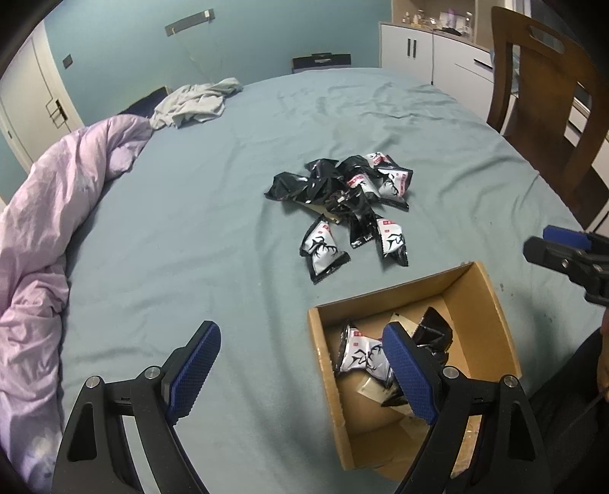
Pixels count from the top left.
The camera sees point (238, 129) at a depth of 485 millimetres.
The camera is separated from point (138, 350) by 234 millimetres.
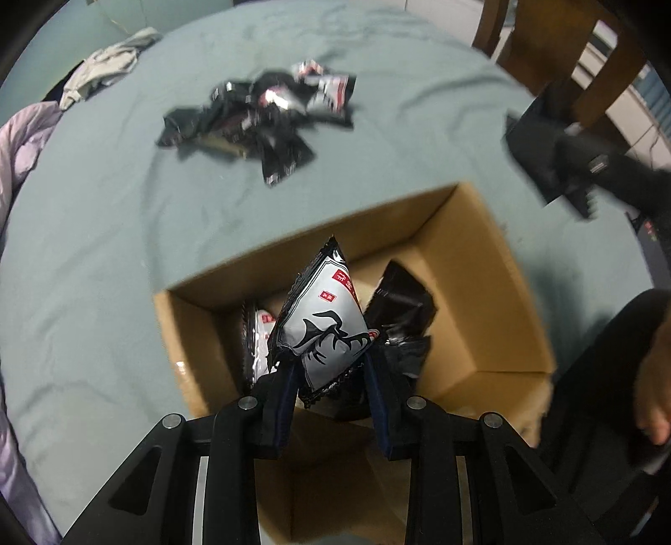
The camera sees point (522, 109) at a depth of 278 millimetres.
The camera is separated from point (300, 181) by 202 millimetres.
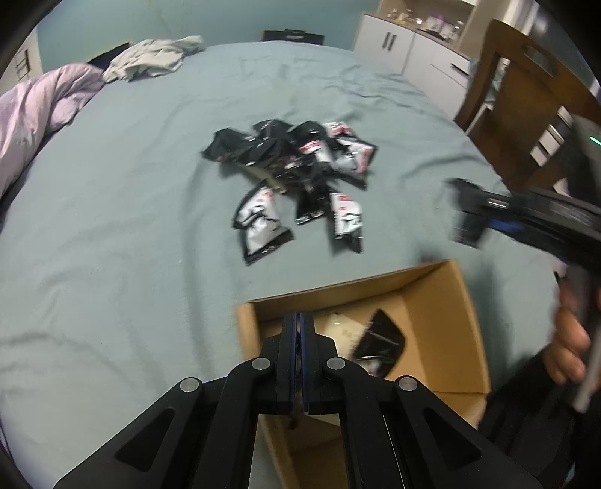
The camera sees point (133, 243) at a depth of 191 millimetres.
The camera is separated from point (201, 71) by 388 millimetres.
